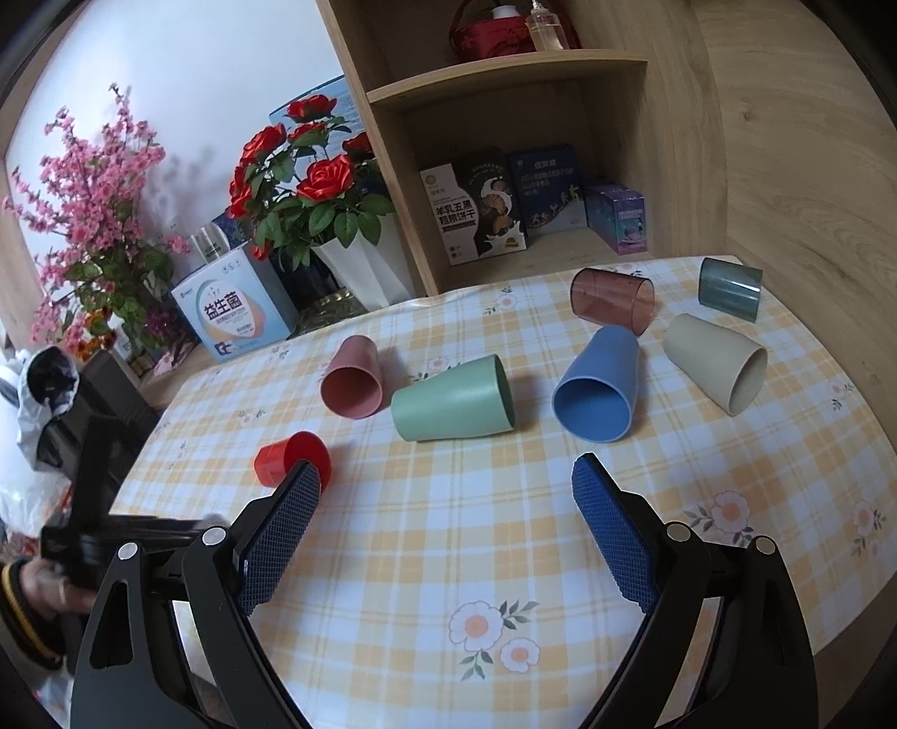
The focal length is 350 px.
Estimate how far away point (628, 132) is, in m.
0.440
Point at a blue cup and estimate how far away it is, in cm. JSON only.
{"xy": [593, 401], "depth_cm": 29.5}
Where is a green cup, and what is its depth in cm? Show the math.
Pixel: (468, 401)
Edges: (444, 372), (459, 438)
Size in pixels = √((459 - 444)² + (438 - 372)²) = 68 px
Actual size ≈ 6.0 cm
Depth = focal length × actual size / size in pixels = 350 × 6.0 / 68 = 30.9 cm
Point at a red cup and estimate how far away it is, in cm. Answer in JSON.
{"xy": [275, 459], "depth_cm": 30.0}
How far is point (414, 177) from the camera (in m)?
0.552
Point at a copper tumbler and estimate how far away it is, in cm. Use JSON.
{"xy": [602, 297], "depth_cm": 36.5}
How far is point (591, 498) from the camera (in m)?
0.098
